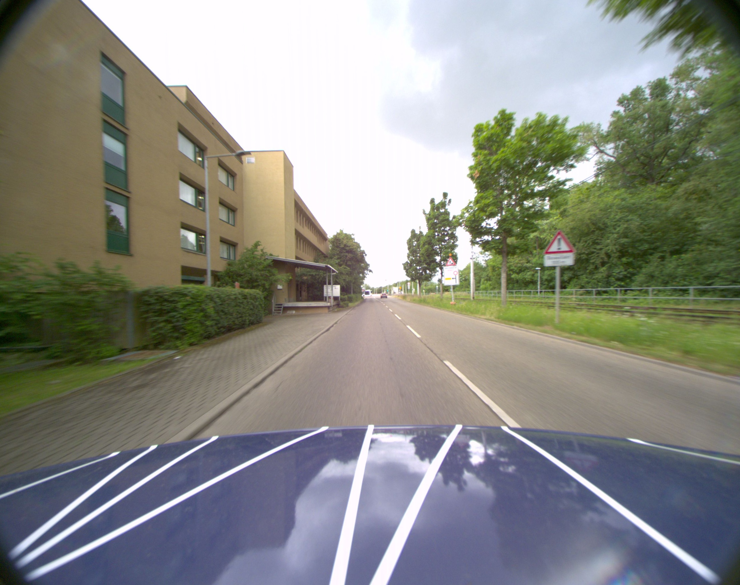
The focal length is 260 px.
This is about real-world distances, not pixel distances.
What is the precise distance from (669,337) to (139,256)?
1831 centimetres

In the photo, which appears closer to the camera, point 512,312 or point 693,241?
point 512,312

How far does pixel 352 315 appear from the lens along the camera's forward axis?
19162mm

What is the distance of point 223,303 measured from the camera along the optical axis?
9.42m

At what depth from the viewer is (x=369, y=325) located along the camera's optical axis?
42.7 ft

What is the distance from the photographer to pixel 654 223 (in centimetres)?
2132

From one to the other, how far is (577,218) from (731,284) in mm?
10278

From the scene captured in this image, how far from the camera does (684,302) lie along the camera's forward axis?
56.5 ft

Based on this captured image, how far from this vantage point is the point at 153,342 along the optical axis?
24.9 ft

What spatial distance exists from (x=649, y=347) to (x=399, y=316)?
12.7 meters

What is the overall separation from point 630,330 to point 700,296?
60.3ft

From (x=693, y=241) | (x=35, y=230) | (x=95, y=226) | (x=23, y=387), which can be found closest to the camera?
(x=23, y=387)

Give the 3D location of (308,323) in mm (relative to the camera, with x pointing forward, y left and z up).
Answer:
(14768, 3587, -1604)

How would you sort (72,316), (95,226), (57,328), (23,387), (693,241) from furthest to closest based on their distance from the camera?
(693,241)
(95,226)
(57,328)
(72,316)
(23,387)

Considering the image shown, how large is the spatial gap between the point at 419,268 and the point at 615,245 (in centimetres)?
2077

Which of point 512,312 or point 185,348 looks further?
point 512,312

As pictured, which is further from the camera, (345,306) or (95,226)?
(345,306)

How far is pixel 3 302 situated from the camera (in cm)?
717

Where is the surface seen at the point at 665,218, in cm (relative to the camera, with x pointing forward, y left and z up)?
(2345, -2657, 688)

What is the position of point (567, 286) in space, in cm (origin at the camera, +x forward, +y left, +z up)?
(3238, -2443, 109)

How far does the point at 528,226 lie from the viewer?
13.2m

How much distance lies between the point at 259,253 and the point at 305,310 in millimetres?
6176

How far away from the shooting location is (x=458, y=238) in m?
25.7
